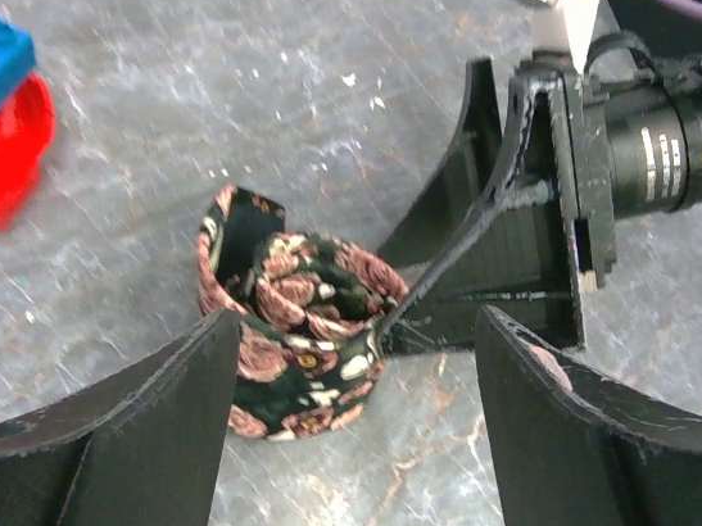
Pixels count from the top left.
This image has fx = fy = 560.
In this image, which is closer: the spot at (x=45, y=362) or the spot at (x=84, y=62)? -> spot at (x=45, y=362)
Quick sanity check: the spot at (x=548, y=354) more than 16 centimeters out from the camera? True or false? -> False.
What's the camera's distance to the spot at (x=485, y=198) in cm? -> 20
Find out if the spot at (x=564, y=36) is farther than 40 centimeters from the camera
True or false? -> False.
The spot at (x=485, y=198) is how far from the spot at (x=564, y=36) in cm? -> 7
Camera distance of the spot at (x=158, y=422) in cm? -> 9
